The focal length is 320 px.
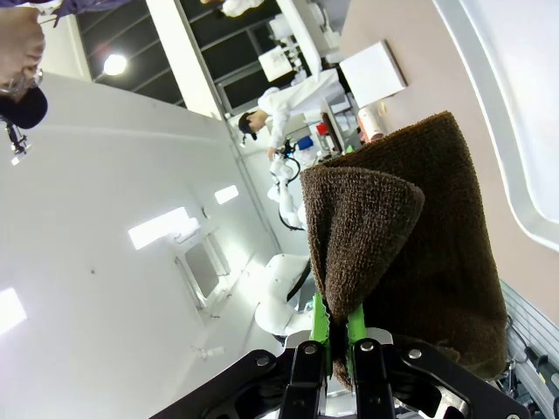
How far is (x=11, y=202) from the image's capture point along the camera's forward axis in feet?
4.492

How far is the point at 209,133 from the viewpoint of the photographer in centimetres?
523.9

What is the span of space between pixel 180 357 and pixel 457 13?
2.661m

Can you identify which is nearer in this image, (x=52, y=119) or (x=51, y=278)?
(x=51, y=278)

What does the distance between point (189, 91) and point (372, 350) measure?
6.717 metres

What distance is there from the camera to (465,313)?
0.130 meters

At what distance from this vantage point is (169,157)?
138.42 inches

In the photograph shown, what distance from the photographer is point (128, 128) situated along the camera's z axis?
287.4 centimetres

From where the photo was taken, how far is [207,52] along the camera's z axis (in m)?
6.085

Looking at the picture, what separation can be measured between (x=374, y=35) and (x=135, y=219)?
2.427 metres

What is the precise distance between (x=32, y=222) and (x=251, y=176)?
16.516 feet

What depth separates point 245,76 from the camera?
6273 mm

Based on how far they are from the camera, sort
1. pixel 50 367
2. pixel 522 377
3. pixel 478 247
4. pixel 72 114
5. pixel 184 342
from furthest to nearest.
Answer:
pixel 184 342 → pixel 72 114 → pixel 50 367 → pixel 522 377 → pixel 478 247

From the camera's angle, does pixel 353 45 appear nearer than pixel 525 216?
No

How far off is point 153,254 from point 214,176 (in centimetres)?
231.6

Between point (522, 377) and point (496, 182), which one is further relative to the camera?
point (522, 377)

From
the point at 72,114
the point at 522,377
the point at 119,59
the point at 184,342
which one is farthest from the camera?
the point at 119,59

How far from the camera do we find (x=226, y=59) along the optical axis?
6155 mm

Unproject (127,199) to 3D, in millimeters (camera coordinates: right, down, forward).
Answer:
(-1255, -168, 2505)

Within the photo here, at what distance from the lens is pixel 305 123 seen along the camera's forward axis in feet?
20.550

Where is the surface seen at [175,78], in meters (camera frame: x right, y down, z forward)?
(-2.042, -2.893, 5.931)

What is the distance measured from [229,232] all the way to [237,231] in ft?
0.847

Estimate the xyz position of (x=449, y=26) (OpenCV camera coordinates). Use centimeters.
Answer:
(18.9, -20.9, 26.4)
